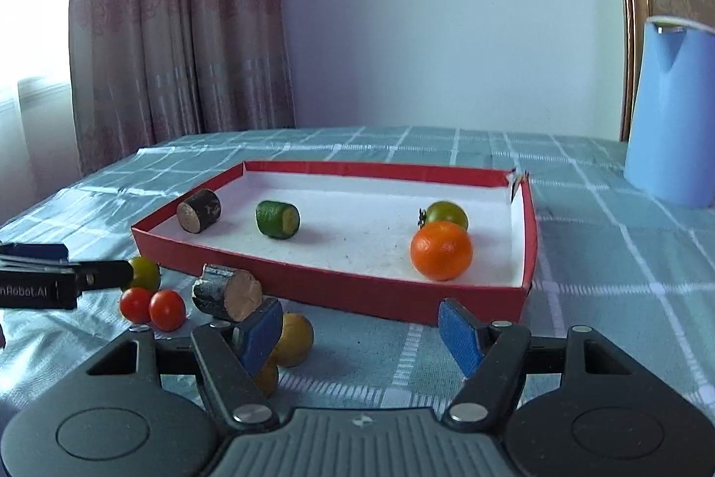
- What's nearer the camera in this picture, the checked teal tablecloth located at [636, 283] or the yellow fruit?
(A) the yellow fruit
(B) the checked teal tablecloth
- (A)
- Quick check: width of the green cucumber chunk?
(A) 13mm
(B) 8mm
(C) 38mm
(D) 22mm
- (C)
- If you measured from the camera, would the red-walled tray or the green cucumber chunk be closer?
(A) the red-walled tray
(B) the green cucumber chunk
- (A)
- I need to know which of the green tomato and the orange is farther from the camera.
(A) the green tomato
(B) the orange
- (A)
